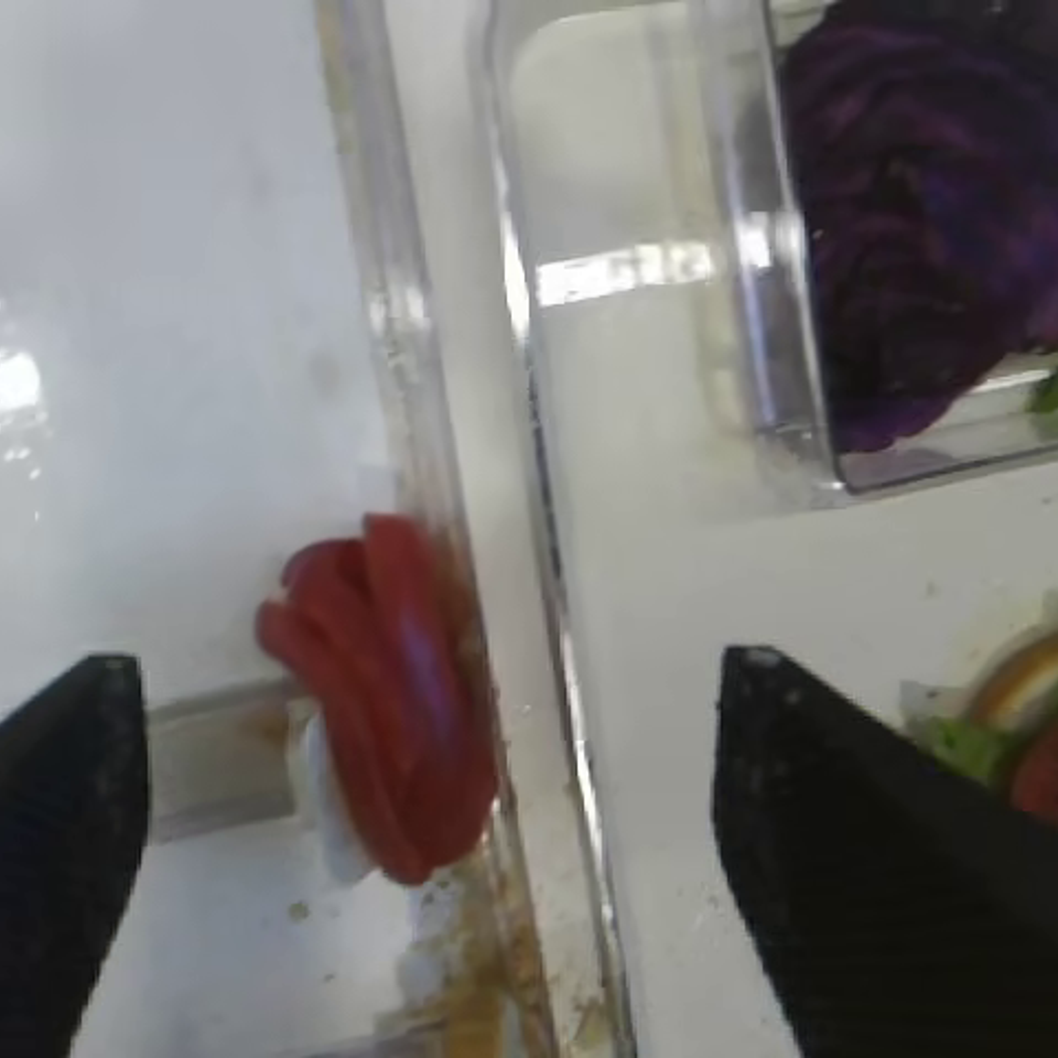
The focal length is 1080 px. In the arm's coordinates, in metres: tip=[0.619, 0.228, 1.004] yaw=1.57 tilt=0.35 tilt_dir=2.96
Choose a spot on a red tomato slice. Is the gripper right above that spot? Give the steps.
Red tomato slice: pixel (287, 638)
Going straight down, the gripper lands at: (389, 585)
Error right in the picture ≈ -0.023 m
Error up in the picture ≈ -0.012 m
Picture right, in the arm's axes = (cos(yaw), sin(yaw)) = (cos(1.57), sin(1.57)) = (0.001, 1.000)
Picture up, in the arm's axes = (-sin(yaw), cos(yaw)) = (-1.000, 0.001)
Move = error right × picture right + error up × picture up = -0.023 × (0.001, 1.000) + (-0.012) × (-1.000, 0.001) = (0.012, -0.023) m
New position = tip + move = (0.619, 0.228) + (0.012, -0.023) = (0.631, 0.205) m
Distance to move = √(0.012² + (-0.023)²) = 0.026 m
Lined up (within 0.02 m)? 0.026 ≥ 0.02, so no
